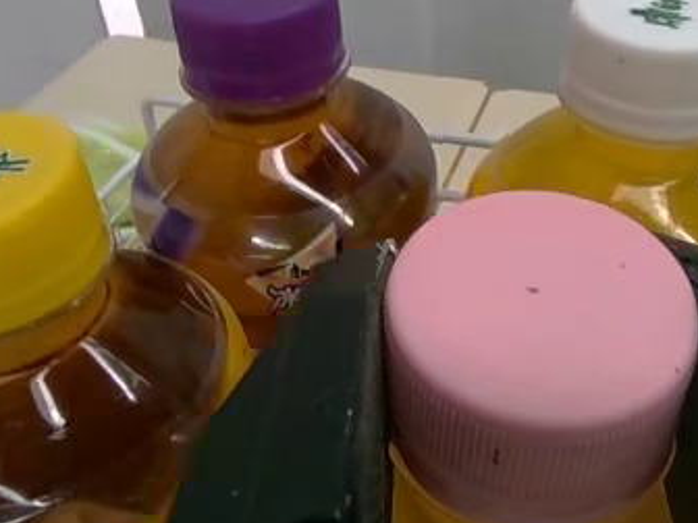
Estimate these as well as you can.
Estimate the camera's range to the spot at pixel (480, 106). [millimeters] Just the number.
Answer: 596
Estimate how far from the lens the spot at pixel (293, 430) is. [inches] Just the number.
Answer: 2.6
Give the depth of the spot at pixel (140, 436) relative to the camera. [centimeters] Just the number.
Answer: 12.6
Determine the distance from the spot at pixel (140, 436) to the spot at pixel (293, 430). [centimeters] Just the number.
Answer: 6.7
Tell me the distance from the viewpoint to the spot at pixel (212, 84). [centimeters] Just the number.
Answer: 14.5
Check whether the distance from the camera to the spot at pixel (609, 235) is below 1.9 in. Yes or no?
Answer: No.
